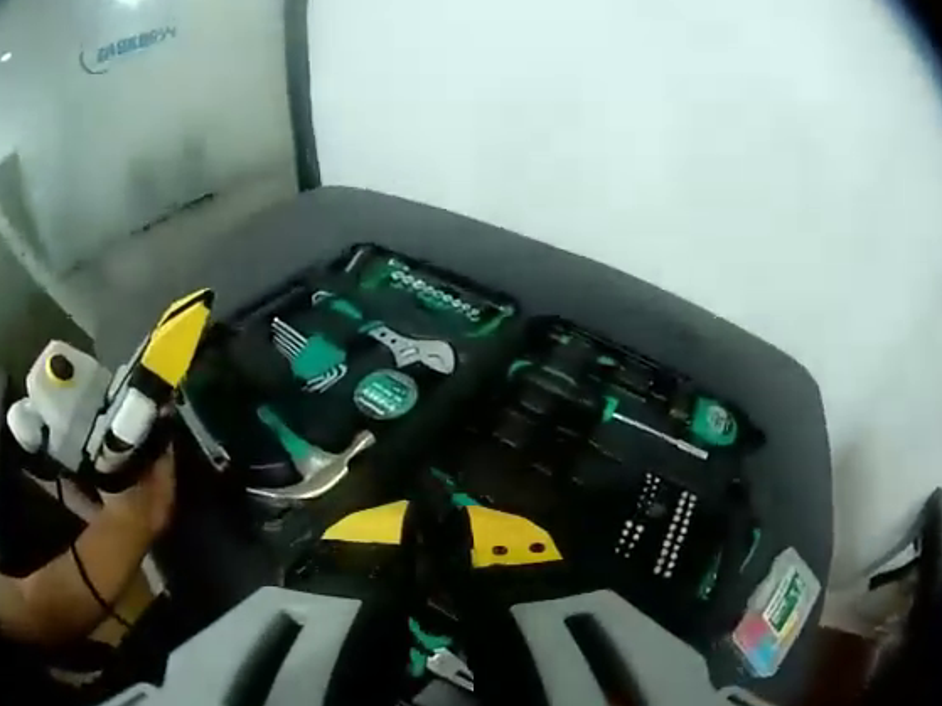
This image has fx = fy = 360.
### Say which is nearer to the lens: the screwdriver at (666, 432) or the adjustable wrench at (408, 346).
Pretty sure it's the screwdriver.

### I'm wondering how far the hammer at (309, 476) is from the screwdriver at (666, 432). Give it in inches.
That's roughly 12 in.

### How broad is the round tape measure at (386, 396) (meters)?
Around 0.06 m, I'd say.

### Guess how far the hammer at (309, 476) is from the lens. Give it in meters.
I'd say 0.24 m.

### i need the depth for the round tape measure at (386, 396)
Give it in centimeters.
It's 30 cm away.

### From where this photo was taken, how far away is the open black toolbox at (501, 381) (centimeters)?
The open black toolbox at (501, 381) sits about 32 cm away.

